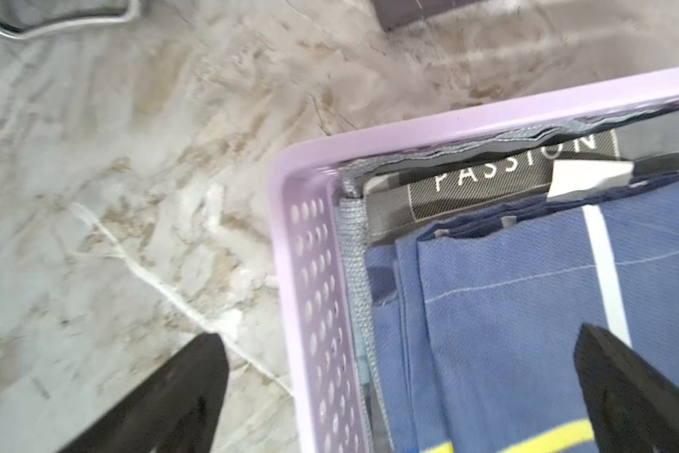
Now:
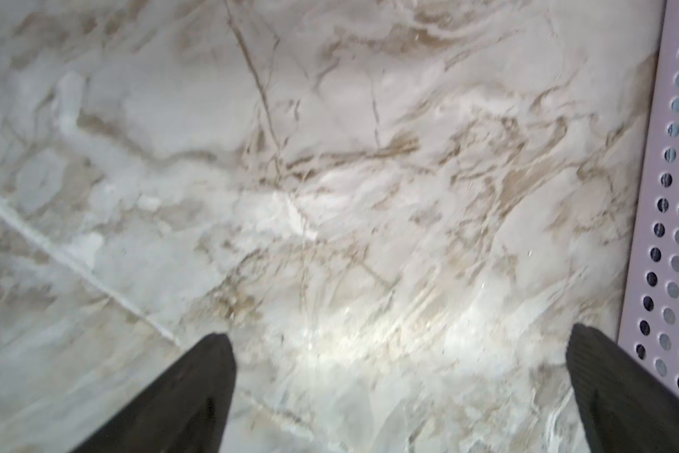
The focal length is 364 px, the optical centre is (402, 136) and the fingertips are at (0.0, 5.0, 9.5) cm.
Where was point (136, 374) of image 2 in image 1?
[272, 430]
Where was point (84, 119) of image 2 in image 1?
[224, 219]
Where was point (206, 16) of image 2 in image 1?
[304, 125]
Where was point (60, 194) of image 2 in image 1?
[210, 279]
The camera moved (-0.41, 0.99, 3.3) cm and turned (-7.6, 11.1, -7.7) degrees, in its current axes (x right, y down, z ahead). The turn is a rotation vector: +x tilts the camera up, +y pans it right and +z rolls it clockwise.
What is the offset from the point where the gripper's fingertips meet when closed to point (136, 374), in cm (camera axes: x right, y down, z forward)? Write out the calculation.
Match in image 1: (272, 430)
Lens distortion: small, but non-square pixels can throw off triangulation
Depth ≈ 19.9 cm
Right of the camera ≈ -14.6 cm
Down from the camera ≈ 12.1 cm
Offset = (right, down, depth) − fingertips = (-14.6, 12.1, 19.9) − (0.0, 5.0, 9.5) = (-14.6, 7.1, 10.4) cm
Would closing now pinch that exact spot? no
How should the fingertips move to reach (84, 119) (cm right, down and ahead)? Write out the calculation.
Match in image 1: (224, 219)
Lens distortion: small
Corrected for the turn = (224, 219) rotated by (7.6, -11.1, 7.7) degrees = (123, 145)
Disparity in x = 123 − 84 = 39 px
Pixels from centre = 123 − 402 = -279 px
Depth = (focal length × move right − pixels from centre × move ahead) ÷ disparity = (364 × (-0.41) − (-279) × 3.3) ÷ 39 = (-149.24 − (-920.7)) ÷ 39 = 771.46 ÷ 39 = 19.8 cm
Right of the camera = (x − centre x) × depth ÷ focal length = (84 − 402) × 19.8 ÷ 364 = -17.3 cm
Down from the camera = (y − centre y) × depth ÷ focal length = (119 − 136) × 19.8 ÷ 364 = -0.9 cm
Offset = (right, down, depth) − fingertips = (-17.3, -0.9, 19.8) − (0.0, 5.0, 9.5) = (-17.3, -5.9, 10.3) cm
Would closing now pinch that exact spot? no
